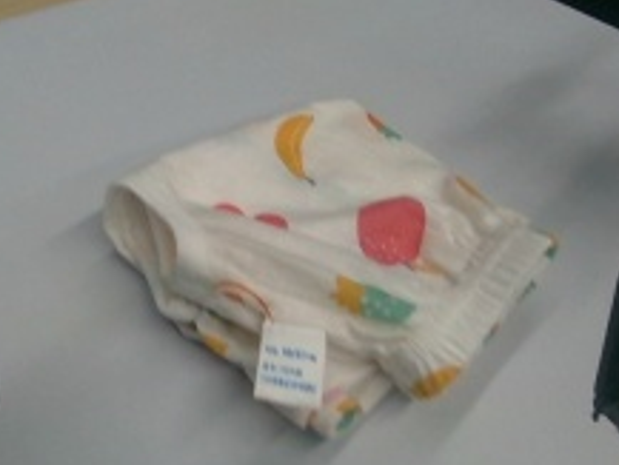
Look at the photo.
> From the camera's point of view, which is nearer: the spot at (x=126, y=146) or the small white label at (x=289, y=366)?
The small white label at (x=289, y=366) sits closer.
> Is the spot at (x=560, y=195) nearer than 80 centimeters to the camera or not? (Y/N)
Y
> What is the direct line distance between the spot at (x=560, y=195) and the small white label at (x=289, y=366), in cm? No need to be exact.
I'd say 21 centimeters.
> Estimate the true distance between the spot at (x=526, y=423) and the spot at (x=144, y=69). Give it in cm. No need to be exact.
The distance is about 25 centimeters.
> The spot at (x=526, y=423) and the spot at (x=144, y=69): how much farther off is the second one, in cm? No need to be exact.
The spot at (x=144, y=69) is farther by 11 centimeters.
